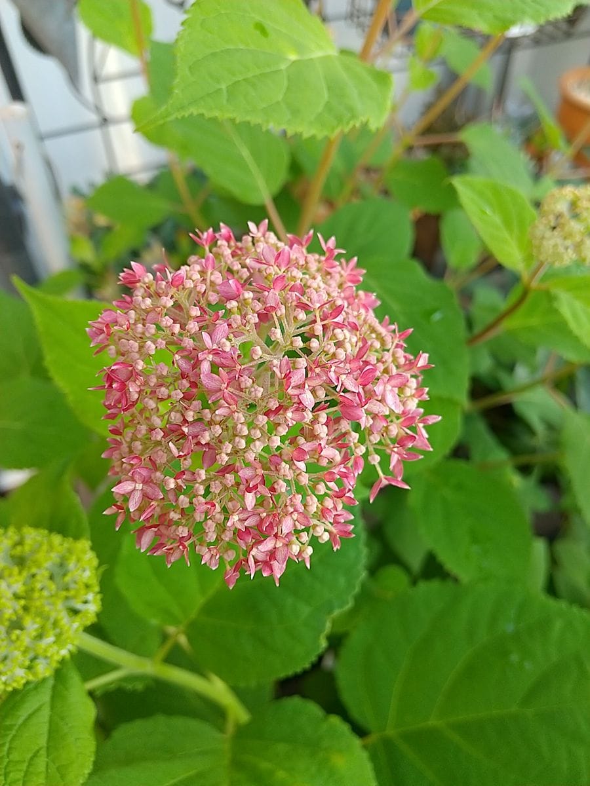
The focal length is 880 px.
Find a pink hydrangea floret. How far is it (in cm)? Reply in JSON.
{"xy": [252, 400], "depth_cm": 20.5}
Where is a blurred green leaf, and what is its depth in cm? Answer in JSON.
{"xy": [71, 350], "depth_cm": 25.5}
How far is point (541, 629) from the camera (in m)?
0.28
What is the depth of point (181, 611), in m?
0.28
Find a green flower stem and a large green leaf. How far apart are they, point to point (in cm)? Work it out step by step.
Green flower stem: at (168, 675), depth ≈ 28.5 cm
Large green leaf: at (276, 617), depth ≈ 26.8 cm
Difference in the image plane ≈ 4.3 cm
Depth difference = 28.5 - 26.8 = 1.7 cm
Total distance = √(difference in the image plane² + depth difference²) = √(4.3² + 1.7²) = 4.6 cm
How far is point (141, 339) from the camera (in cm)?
21.2
